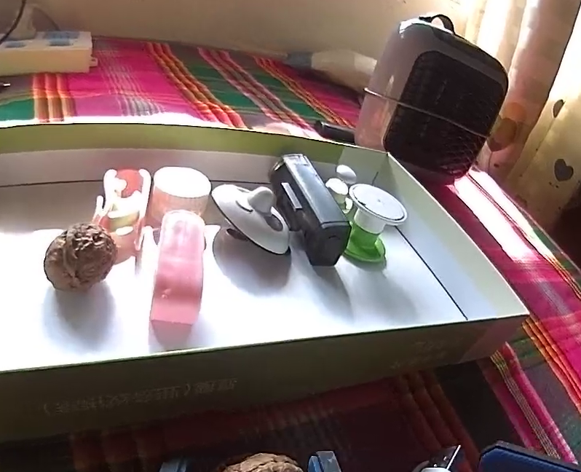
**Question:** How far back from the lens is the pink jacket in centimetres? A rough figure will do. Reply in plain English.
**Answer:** I don't see the pink jacket anywhere in the frame.

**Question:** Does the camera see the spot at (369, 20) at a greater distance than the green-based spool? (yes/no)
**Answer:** Yes

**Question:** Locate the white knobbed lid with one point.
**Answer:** (253, 217)

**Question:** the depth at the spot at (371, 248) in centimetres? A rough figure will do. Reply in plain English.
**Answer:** I'd estimate 25 cm.

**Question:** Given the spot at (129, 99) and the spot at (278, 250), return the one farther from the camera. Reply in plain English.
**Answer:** The spot at (129, 99) is further.

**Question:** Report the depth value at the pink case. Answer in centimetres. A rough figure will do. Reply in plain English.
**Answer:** 16 cm, roughly.

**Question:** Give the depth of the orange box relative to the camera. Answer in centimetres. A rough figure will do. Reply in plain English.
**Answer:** This photo doesn't show any orange box.

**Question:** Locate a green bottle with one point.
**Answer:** I don't see a green bottle.

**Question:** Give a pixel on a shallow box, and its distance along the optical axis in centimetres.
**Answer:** (228, 392), 13 cm

